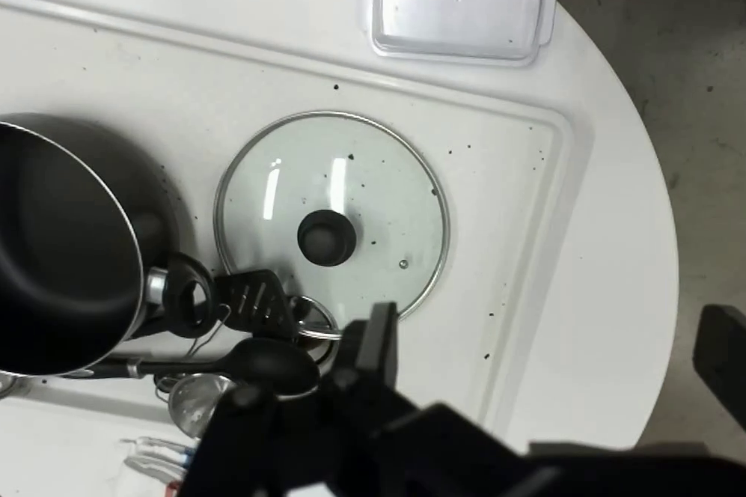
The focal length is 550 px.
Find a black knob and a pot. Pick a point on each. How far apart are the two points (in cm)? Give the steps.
Black knob: pixel (325, 230), depth: about 52.6 cm
Pot: pixel (83, 283), depth: about 59.6 cm
Offset across the image: about 28.3 cm
Depth offset = 59.6 - 52.6 = 7.0 cm
Straight-line distance = sqrt(offset across the image^2 + depth offset^2) = sqrt(28.3^2 + 7.0^2) = 29.2 cm
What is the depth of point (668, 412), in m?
1.521
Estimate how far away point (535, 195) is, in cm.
56.6
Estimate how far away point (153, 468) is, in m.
0.676
